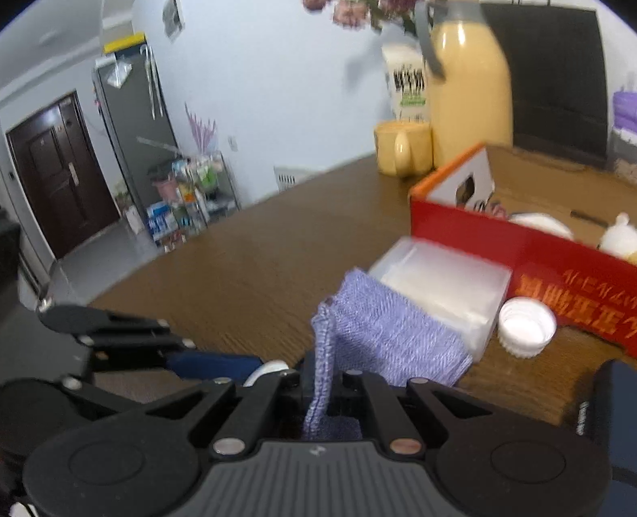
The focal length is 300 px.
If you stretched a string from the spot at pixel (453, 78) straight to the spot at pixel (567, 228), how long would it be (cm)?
About 25.3 cm.
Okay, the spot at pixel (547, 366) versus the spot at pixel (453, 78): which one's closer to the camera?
The spot at pixel (547, 366).
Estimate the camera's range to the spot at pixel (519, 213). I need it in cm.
About 29.8 cm.
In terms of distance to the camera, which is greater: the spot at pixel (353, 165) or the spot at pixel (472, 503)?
The spot at pixel (353, 165).
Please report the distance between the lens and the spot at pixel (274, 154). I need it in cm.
About 128.6 cm.
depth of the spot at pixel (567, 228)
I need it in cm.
About 25.7 cm.
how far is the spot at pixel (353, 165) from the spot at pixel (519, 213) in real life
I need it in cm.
About 31.8 cm.
